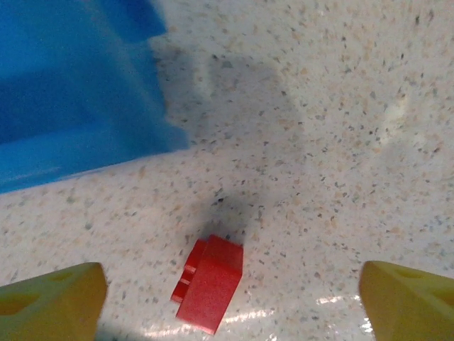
from the fingertips, is the red lego @ [211, 275] under 5.8cm away
Answer: yes
